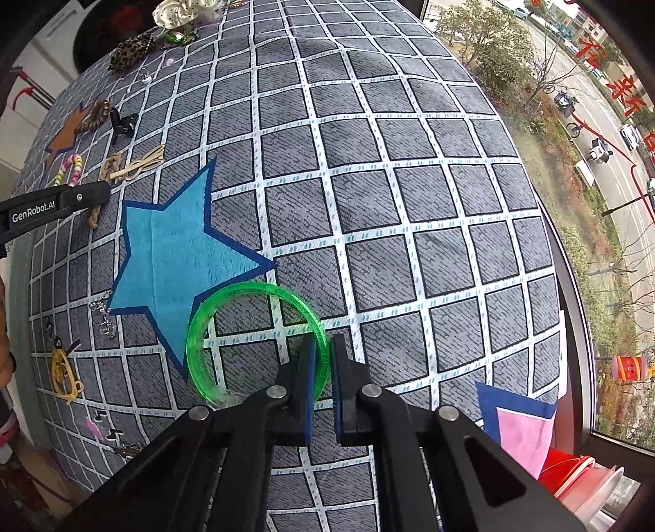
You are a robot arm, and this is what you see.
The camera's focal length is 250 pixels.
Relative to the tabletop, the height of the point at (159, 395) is 0.0 cm.
